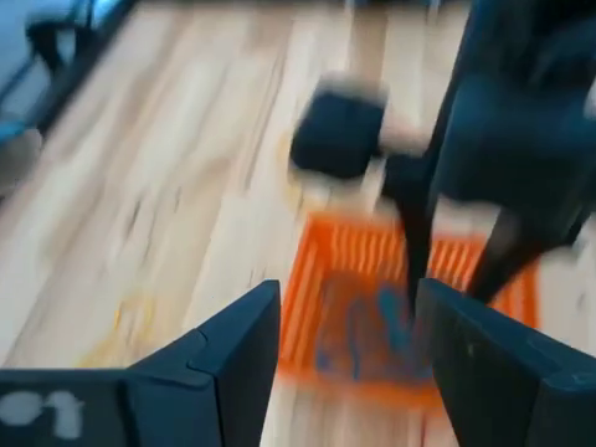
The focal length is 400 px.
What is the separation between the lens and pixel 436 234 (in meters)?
0.272

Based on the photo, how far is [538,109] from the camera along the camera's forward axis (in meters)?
0.125

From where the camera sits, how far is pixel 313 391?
0.911 feet

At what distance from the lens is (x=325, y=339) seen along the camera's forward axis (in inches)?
11.48

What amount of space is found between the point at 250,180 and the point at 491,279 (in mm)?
248

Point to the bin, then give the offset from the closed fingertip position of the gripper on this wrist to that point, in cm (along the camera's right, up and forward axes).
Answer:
(343, 268), offset (2.1, -1.6, 21.0)

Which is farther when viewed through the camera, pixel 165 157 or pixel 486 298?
pixel 165 157

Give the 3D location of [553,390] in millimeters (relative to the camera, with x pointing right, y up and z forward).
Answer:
(36, -23, 54)

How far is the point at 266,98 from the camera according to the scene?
17.76 inches

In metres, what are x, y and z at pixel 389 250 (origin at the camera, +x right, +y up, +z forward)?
(0.067, -0.019, 0.290)

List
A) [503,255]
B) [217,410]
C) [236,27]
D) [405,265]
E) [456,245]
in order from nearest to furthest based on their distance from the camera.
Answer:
[217,410] → [503,255] → [405,265] → [456,245] → [236,27]

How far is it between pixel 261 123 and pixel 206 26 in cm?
21.1

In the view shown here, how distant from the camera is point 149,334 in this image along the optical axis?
0.315 m

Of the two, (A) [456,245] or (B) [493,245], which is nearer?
(B) [493,245]

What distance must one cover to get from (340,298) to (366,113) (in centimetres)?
15.5

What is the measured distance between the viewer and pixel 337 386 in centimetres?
24.9

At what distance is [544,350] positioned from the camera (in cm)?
6.4

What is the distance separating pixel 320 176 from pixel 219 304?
164 millimetres
